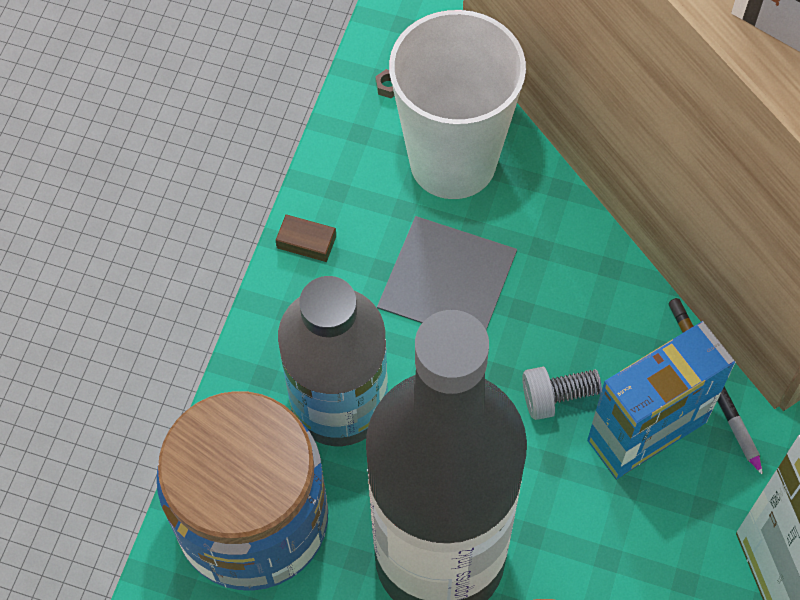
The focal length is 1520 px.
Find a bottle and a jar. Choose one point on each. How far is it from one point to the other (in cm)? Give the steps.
Bottle: at (333, 360), depth: about 82.0 cm
Jar: at (243, 490), depth: about 80.1 cm
Gap across the image: about 8.2 cm
Depth gap = 82.0 - 80.1 = 1.9 cm
Straight-line distance = sqrt(gap across the image^2 + depth gap^2) = sqrt(8.2^2 + 1.9^2) = 8.4 cm
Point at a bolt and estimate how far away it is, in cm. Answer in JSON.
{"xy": [556, 389], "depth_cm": 90.8}
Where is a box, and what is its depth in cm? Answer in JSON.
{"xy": [659, 399], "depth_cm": 82.6}
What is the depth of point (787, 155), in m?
0.754
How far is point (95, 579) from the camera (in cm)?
183.1
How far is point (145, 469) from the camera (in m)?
1.891
